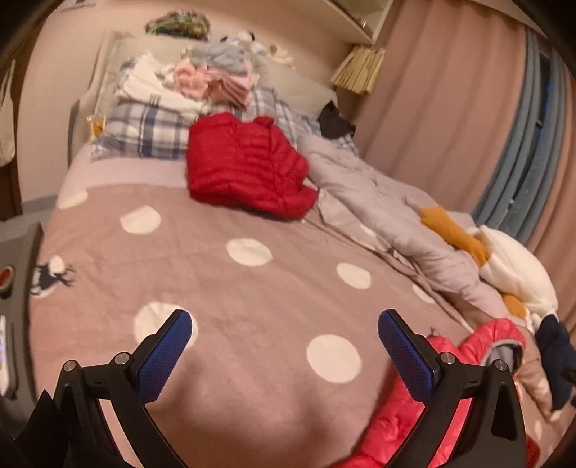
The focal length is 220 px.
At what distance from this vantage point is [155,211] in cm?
30.5

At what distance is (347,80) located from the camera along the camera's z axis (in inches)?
44.02

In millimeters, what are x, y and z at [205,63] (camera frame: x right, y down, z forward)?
(-233, -526, 447)

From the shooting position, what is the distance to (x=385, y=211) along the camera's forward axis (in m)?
0.570

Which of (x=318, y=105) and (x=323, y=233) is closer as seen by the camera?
(x=323, y=233)

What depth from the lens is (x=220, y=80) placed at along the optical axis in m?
0.482

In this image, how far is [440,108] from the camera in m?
0.868

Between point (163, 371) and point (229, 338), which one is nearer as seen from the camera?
point (163, 371)

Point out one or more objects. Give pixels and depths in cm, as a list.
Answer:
- dotted blanket (252, 299): 24.3 cm
- red quilted jacket (245, 166): 39.6 cm
- plaid pillow (148, 133): 43.0 cm
- grey duvet (378, 209): 57.6 cm

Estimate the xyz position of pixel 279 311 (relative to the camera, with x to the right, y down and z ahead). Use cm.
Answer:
(-0.8, 7.2, 24.2)

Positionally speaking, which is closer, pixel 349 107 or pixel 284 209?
pixel 284 209

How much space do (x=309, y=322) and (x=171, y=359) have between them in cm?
18.3

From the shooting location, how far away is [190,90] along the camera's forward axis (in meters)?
0.459

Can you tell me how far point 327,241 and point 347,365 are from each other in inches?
9.74

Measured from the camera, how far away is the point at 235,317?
214 millimetres

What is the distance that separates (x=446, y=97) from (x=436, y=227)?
0.938 meters

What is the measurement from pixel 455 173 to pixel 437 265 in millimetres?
880

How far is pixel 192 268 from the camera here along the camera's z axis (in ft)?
0.808
